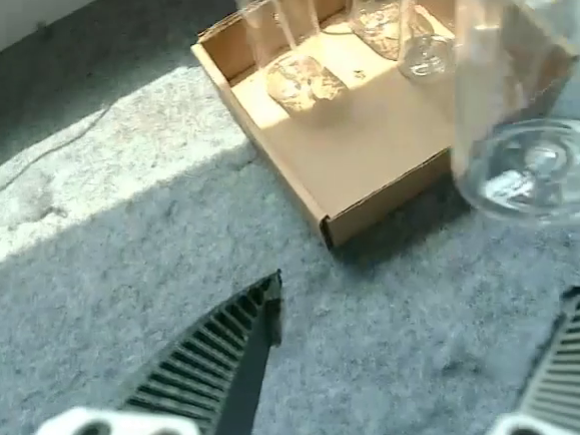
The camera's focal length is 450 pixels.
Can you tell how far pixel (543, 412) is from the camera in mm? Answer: 77 millimetres
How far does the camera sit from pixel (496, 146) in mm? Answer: 240 millimetres
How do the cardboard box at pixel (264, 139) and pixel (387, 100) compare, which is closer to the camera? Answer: the cardboard box at pixel (264, 139)
